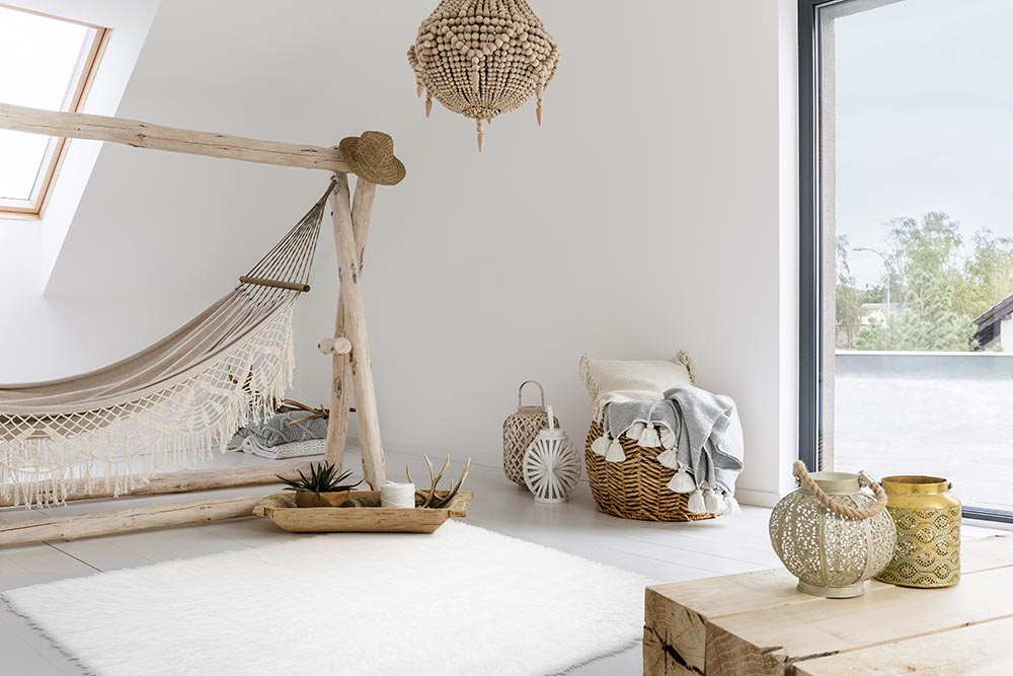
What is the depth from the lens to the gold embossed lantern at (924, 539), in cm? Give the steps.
Edge pixels: (919, 475), (919, 588)
Physical size parallel to the image plane ≈ 16.4 cm
Size in pixels = 588 - 475 = 113 px
Focal length ≈ 860 px
Depth = focal length × physical size / size in pixels = 860 × 16.4 / 113 = 124.8 cm
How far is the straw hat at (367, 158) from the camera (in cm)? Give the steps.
Edge pixels: (340, 160), (400, 160)
Physical size parallel to the image plane ≈ 21.4 cm
Size in pixels = 400 - 340 = 60 px
Depth = focal length × physical size / size in pixels = 860 × 21.4 / 60 = 306.7 cm
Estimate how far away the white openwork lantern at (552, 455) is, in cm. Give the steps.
Edge pixels: (549, 406), (549, 504)
Physical size parallel to the image plane ≈ 38.6 cm
Size in pixels = 504 - 406 = 98 px
Depth = focal length × physical size / size in pixels = 860 × 38.6 / 98 = 338.7 cm
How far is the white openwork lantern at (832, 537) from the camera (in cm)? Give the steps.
Edge pixels: (832, 472), (832, 598)
Physical size parallel to the image plane ≈ 17.3 cm
Size in pixels = 598 - 472 = 126 px
Depth = focal length × physical size / size in pixels = 860 × 17.3 / 126 = 118.1 cm
